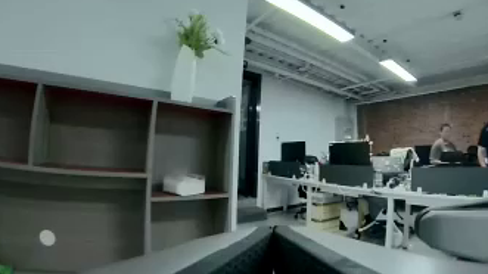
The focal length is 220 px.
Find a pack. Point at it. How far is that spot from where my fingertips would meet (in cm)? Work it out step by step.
Where the fingertips would meet: pixel (285, 224), depth ≈ 11.0 cm
Pack: pixel (186, 184), depth ≈ 61.4 cm
Forward = object depth − fingertip depth = 61.4 − 11.0 = 50.4 cm
Right of the fingertips ≈ -25.1 cm
Down from the fingertips ≈ 12.8 cm
Distance = √(forward² + right² + down²) = √(50.4² + (-25.1)² + 12.8²) = 57.7 cm
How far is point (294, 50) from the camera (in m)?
3.417
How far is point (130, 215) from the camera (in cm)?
60.7
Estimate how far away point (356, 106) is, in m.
5.285
